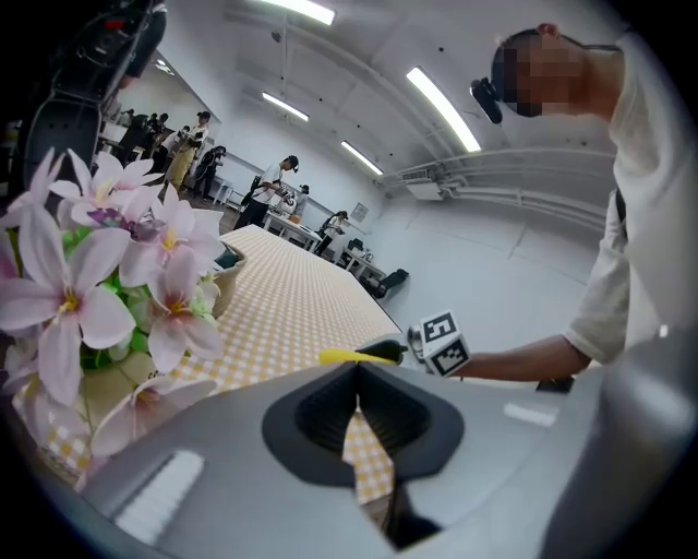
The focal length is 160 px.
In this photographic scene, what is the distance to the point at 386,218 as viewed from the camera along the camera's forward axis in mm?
4762

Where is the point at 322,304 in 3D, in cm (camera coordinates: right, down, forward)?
(-9.6, 8.5, 52.7)

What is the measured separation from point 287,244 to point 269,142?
4651mm

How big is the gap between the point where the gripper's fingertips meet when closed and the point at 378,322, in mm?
574

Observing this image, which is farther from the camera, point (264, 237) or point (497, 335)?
point (497, 335)

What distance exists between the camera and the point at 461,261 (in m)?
2.426

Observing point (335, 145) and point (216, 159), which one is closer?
point (216, 159)

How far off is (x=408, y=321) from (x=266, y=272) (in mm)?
2803

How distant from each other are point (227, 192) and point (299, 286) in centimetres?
515.2

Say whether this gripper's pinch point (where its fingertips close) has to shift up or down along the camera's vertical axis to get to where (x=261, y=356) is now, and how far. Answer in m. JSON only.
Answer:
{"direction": "down", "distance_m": 0.071}

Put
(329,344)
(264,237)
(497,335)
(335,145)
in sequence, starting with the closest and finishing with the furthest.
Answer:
1. (329,344)
2. (264,237)
3. (497,335)
4. (335,145)

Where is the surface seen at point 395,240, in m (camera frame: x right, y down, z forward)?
(1.111, -0.953, 4.053)

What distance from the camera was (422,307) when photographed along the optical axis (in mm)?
2727

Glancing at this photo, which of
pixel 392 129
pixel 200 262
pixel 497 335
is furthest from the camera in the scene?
pixel 392 129

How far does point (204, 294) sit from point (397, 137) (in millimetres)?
4146

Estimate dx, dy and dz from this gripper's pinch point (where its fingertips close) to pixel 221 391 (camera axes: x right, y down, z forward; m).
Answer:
(-0.165, 0.084, 0.034)

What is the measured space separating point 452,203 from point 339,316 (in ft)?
12.201

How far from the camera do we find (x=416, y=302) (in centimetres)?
287.4

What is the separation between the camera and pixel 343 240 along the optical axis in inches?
200.48

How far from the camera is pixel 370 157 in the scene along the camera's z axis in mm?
3790

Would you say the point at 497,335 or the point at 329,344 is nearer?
the point at 329,344

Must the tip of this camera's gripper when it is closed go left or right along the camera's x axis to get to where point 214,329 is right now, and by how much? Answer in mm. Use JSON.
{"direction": "left", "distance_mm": 110}

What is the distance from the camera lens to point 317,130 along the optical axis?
138.36 inches

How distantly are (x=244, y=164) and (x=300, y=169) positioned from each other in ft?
5.229

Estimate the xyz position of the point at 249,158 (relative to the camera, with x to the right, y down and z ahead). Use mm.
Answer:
(-2815, -3279, 3488)

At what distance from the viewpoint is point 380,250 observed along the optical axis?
4.404 metres

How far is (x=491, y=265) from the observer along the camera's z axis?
1.997 meters
